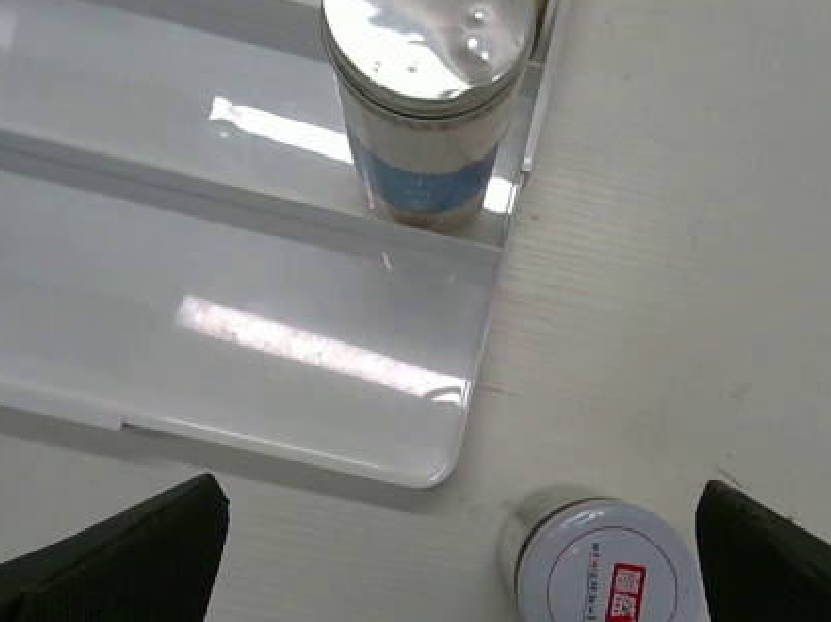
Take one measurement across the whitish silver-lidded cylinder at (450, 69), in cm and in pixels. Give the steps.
True span ≈ 5.0 cm
Edges: (336, 69), (523, 69)
Span in the image = 523 - 336 = 187 px
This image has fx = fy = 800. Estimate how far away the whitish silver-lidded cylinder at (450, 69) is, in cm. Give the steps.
Distance from the camera = focal length · true span / span in the image = 800 · 5.0 / 187 = 21.4 cm
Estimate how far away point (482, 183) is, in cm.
30.5
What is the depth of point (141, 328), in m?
0.346
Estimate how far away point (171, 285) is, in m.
0.348
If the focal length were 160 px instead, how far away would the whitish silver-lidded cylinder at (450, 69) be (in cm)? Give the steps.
Distance from the camera = focal length · true span / span in the image = 160 · 5.0 / 187 = 4.3 cm
